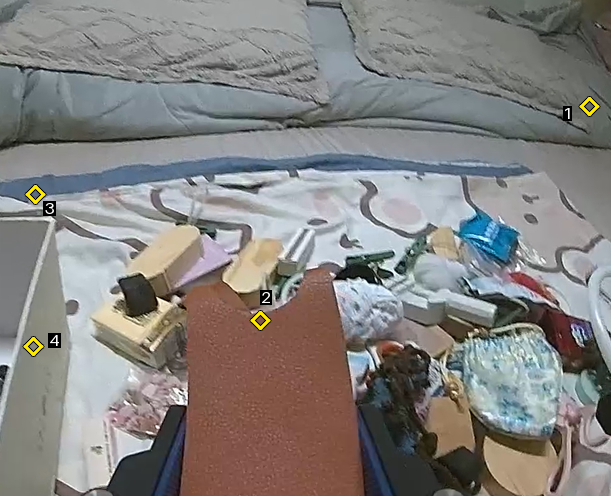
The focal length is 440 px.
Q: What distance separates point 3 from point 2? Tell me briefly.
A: Around 49.0 cm.
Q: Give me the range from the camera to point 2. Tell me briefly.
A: It's roughly 12.2 cm from the lens.
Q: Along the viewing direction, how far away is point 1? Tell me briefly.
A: The depth is 102.0 cm.
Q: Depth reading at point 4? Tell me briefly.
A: That's 20.0 cm.
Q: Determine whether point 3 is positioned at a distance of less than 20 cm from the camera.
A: no
